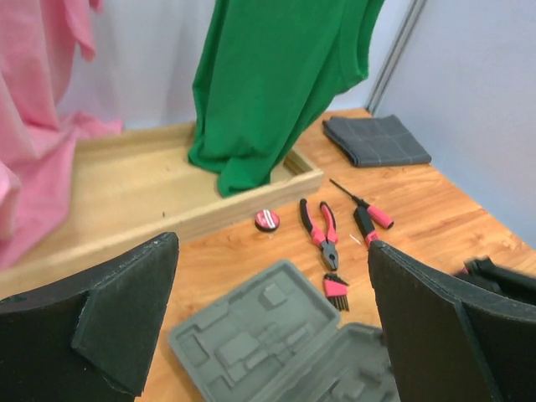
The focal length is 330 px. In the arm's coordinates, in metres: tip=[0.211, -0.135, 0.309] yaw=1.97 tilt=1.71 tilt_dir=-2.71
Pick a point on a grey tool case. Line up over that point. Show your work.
Grey tool case: at (266, 343)
Going straight down, the gripper lands: below the image
Gap right in the image ≈ 0.051 m
Gap up in the image ≈ 0.091 m
Image right, in the arm's axes = (cos(yaw), sin(yaw)) = (cos(1.97), sin(1.97)) = (-0.389, 0.921)
Image up, in the arm's axes = (-sin(yaw), cos(yaw)) = (-0.921, -0.389)
Move = gap right × image right + gap up × image up = 0.051 × (-0.389, 0.921) + 0.091 × (-0.921, -0.389) = (-0.104, 0.012) m
Target = tip + move = (0.211, -0.135) + (-0.104, 0.012) = (0.107, -0.123) m
Length of the move = √((-0.104)² + 0.012²) = 0.105 m
Lined up before moving (within 0.02 m)? 0.105 ≥ 0.02, so no
